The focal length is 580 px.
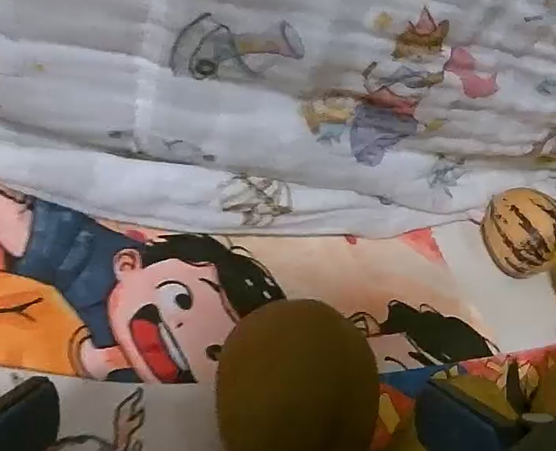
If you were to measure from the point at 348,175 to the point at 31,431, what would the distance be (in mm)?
187

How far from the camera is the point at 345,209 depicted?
27.4 cm

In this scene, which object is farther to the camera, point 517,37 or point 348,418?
point 517,37

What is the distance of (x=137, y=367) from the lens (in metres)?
0.19

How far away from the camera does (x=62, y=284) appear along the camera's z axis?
0.20m

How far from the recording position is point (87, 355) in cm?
18.6

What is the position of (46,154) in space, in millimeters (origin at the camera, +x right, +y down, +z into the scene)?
(-85, -27, 200)

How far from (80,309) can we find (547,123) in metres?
0.26

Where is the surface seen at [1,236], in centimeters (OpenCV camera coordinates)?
(-9.8, 0.3, 19.0)

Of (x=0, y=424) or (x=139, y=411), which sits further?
(x=139, y=411)

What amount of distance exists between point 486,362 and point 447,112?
12.2 centimetres

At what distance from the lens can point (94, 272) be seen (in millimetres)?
206

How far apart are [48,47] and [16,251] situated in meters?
0.07

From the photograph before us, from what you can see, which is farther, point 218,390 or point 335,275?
point 335,275

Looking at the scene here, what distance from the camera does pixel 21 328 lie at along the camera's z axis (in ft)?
0.58

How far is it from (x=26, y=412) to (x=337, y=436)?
0.10m

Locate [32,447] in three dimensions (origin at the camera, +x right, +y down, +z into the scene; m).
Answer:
(-0.053, 0.048, 0.111)

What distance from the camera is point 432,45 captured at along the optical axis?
22.7 centimetres

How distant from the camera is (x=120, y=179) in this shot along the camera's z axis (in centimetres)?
21.5

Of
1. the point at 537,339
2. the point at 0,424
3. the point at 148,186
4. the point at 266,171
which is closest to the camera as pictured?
the point at 0,424

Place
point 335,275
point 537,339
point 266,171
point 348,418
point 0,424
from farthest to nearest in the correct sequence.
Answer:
point 537,339 > point 335,275 > point 266,171 > point 348,418 > point 0,424

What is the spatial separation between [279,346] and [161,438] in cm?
4.9

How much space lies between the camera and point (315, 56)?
0.21 meters
